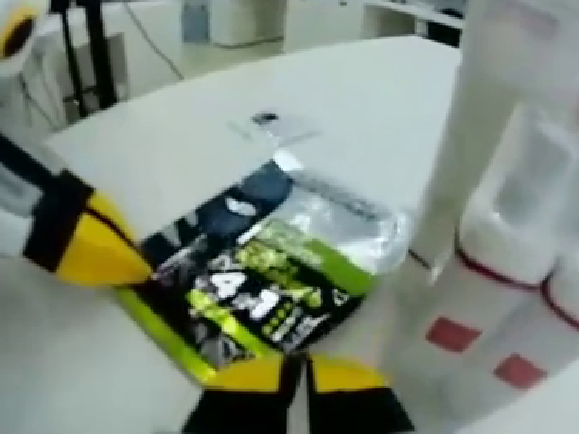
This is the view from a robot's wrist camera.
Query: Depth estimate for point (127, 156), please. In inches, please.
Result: Close to 10.0 inches.
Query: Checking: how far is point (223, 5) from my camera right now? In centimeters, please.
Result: Around 275.5 centimeters.
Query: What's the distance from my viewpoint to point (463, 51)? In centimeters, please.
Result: About 8.3 centimeters from the camera.
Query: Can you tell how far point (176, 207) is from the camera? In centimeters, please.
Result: About 21.1 centimeters from the camera.
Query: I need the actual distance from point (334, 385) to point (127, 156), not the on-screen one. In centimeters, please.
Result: Roughly 24.9 centimeters in a straight line.
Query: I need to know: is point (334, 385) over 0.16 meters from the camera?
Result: No
